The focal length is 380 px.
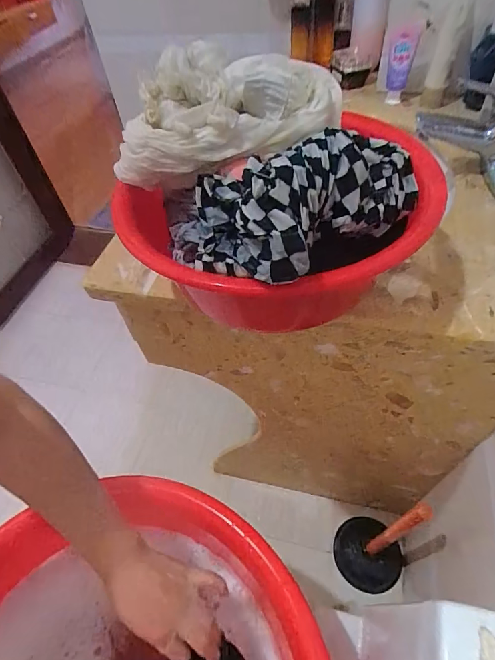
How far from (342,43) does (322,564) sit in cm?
125.8

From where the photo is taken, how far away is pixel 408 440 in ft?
2.146

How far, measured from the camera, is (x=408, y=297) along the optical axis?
0.428 meters

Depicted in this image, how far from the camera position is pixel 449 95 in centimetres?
72.6

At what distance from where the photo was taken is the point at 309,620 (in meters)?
0.436

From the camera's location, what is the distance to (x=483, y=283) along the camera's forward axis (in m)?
0.434

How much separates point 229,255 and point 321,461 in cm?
66.5

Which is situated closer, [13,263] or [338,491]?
[338,491]

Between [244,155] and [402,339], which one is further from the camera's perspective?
[402,339]

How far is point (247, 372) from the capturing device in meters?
0.607

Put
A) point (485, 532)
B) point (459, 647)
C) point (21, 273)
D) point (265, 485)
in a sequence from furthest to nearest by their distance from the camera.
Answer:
point (21, 273) > point (265, 485) > point (485, 532) > point (459, 647)

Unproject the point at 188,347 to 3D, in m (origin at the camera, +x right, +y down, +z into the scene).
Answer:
(-0.091, 0.026, 0.586)

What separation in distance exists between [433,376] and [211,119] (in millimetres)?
404

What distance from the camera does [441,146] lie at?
1.951ft

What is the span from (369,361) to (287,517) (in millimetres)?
731

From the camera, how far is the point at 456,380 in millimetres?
493

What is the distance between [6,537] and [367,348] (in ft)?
1.886

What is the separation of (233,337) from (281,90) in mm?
301

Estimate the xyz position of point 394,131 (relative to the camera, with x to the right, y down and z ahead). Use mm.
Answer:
(175, -236, 450)

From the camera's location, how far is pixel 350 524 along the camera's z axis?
39.16 inches

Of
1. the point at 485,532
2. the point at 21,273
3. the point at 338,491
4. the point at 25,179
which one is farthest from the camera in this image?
the point at 21,273

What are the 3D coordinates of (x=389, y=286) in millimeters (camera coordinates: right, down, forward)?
(165, -51, 439)

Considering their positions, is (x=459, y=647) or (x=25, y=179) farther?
(x=25, y=179)
